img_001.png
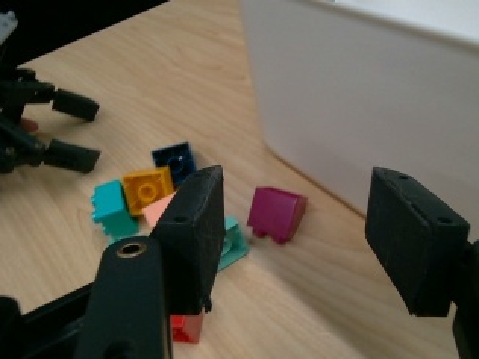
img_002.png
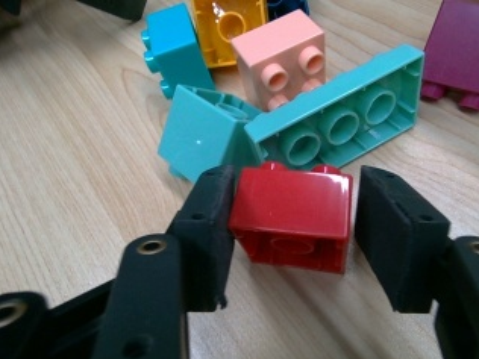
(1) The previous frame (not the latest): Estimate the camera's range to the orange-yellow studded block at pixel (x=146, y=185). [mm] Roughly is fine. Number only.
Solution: 248
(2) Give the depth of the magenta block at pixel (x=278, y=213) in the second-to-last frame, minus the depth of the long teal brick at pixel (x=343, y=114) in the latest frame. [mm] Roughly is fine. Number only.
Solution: 115
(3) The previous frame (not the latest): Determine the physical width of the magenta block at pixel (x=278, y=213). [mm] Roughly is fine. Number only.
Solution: 35
